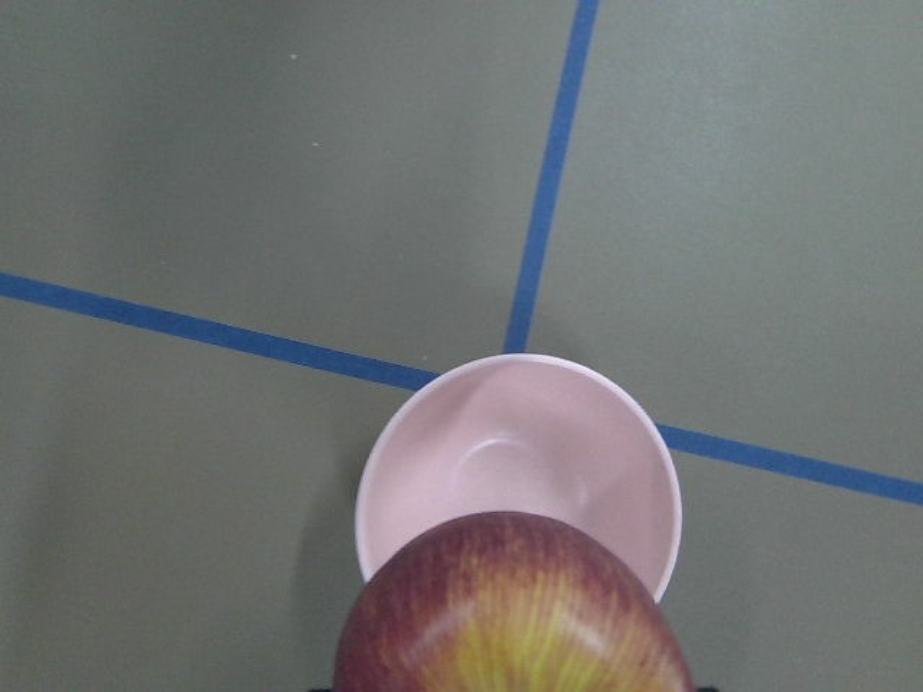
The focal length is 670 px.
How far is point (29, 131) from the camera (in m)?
0.31
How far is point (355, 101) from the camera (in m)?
0.31
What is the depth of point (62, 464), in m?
0.30
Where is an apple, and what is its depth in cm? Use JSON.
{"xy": [537, 633], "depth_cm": 14.6}
